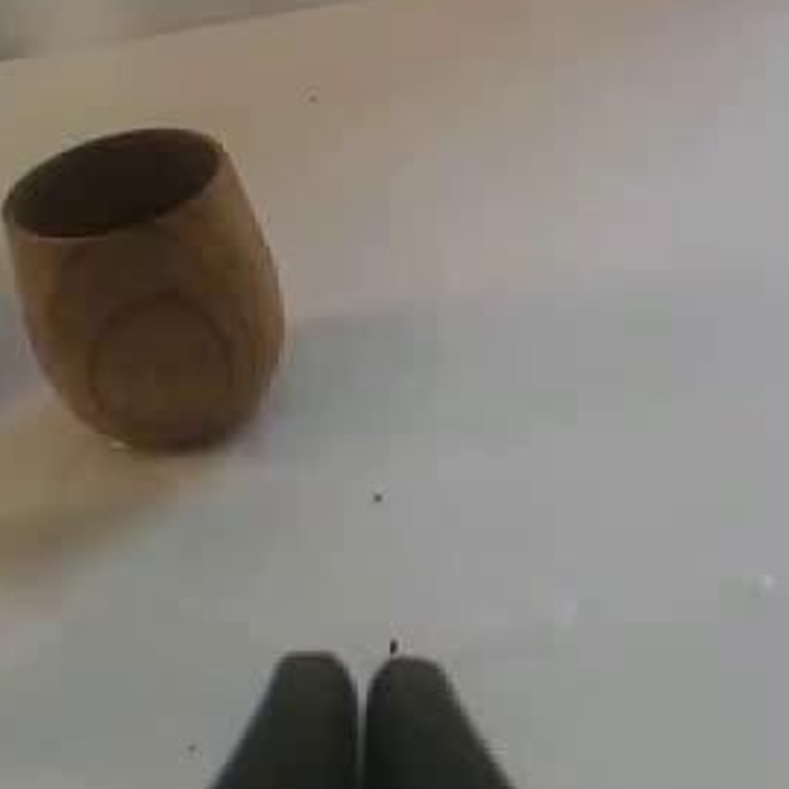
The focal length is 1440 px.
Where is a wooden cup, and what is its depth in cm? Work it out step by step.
Pixel: (145, 283)
Edge pixels: (111, 137), (189, 450)
Apparent size = sqrt((189 - 111)^2 + (450 - 137)^2) = 323 px
Real size: about 10.4 cm
Depth = focal length * real size / apparent size = 1440 * 10.4 / 323 = 46.4 cm
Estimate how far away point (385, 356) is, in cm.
49.1
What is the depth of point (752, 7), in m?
0.670
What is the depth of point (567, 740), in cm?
33.9
